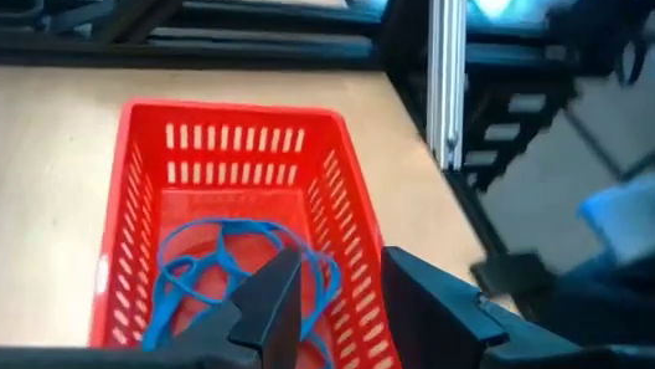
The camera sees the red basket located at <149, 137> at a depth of 20 centimeters.
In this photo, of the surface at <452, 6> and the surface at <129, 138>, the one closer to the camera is the surface at <129, 138>.
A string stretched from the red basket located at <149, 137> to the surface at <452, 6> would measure 23 centimeters.
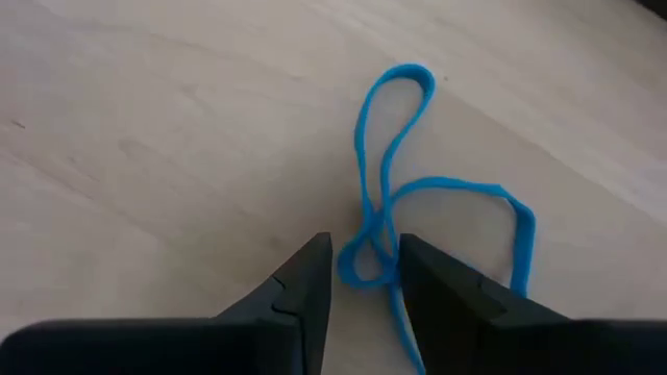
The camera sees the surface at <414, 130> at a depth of 12 centimeters.
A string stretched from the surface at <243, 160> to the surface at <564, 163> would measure 11 centimeters.
